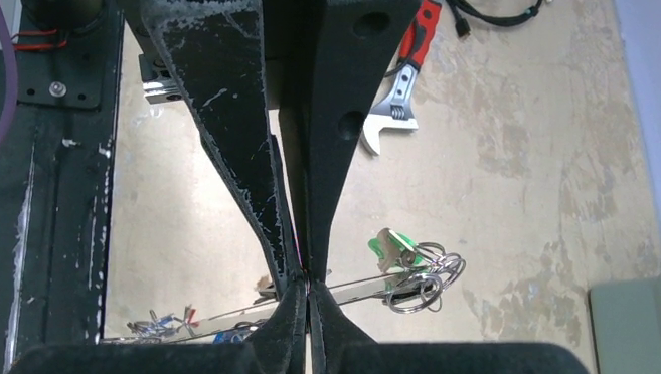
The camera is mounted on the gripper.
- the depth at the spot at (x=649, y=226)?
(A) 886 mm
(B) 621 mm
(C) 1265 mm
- (B)
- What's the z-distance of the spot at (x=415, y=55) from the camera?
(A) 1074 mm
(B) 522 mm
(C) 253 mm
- (B)
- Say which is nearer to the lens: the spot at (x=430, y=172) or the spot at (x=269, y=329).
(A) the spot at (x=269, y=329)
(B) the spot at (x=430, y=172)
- (A)
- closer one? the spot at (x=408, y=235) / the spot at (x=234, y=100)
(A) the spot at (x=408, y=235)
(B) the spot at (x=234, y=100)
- (B)
